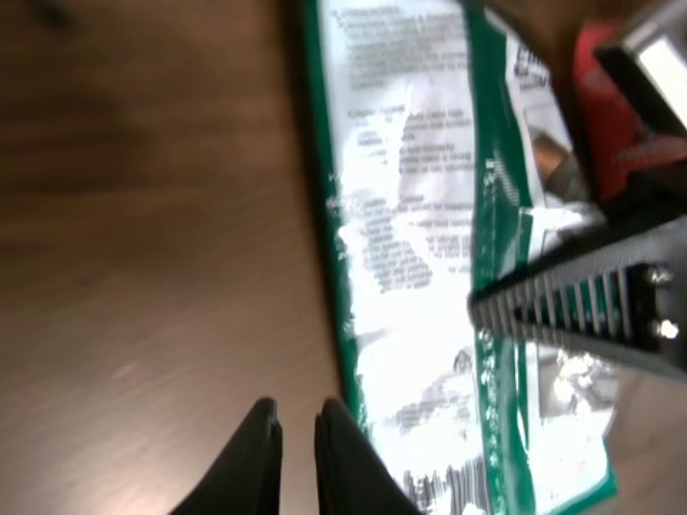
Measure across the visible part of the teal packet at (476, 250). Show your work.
Real size: about 9.4 cm
Edge pixels: (330, 267), (558, 242)
Size in the image = sqrt((558 - 330)^2 + (267 - 242)^2) = 229 px
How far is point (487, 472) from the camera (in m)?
0.223
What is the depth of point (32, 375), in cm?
16.4
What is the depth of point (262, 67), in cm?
19.9
